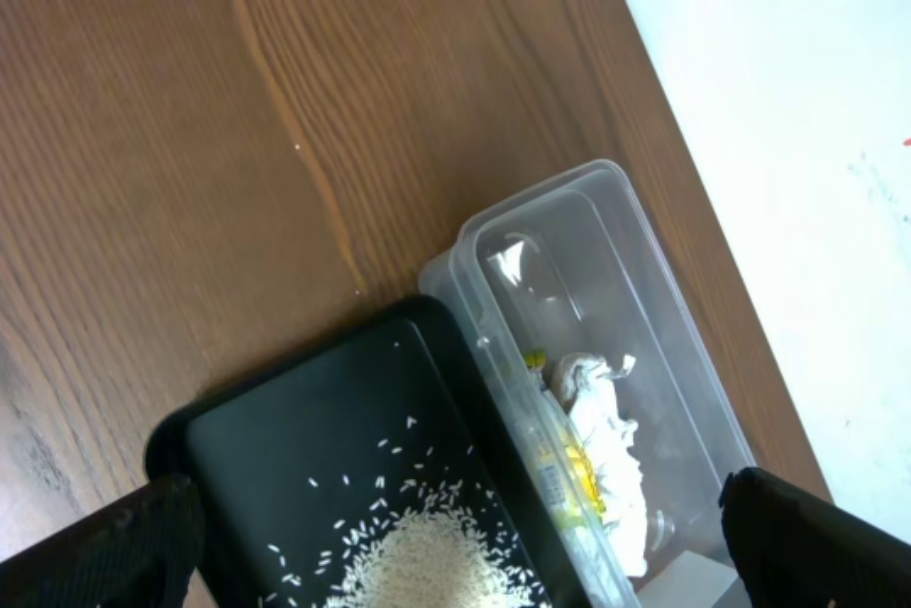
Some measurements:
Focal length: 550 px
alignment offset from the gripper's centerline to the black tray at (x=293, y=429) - 10 cm to the left; 14 cm down
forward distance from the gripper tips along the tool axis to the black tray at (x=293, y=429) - 20 cm
